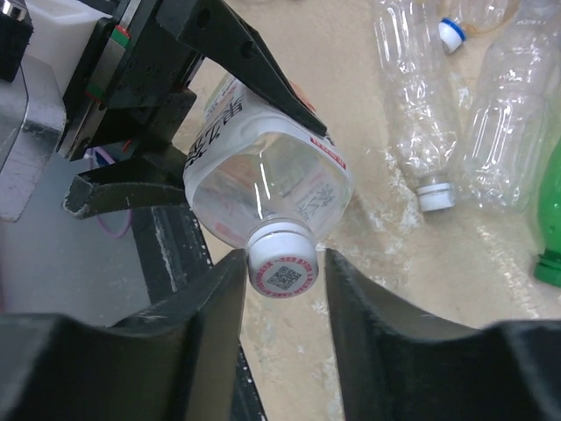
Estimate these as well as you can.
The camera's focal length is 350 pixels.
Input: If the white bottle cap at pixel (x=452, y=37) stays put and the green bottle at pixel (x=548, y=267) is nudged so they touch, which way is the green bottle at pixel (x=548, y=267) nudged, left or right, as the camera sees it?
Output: left
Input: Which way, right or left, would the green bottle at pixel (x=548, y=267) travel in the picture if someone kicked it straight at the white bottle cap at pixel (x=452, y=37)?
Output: left
